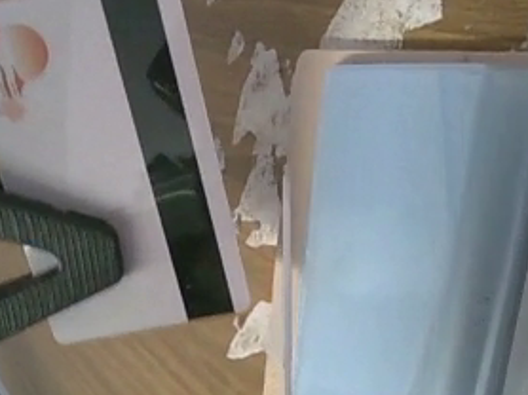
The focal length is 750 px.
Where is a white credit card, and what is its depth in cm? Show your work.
Position in the image: (82, 71)
Edges: (5, 183), (212, 133)
Apparent size = √((212 − 5)² + (183 − 133)²) = 213 px
Physical size ≈ 5.3 cm
Depth = focal length × physical size / apparent size = 750 × 5.3 / 213 = 18.7 cm
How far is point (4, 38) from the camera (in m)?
0.17
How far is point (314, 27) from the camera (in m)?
0.21
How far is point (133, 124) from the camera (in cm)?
17.4
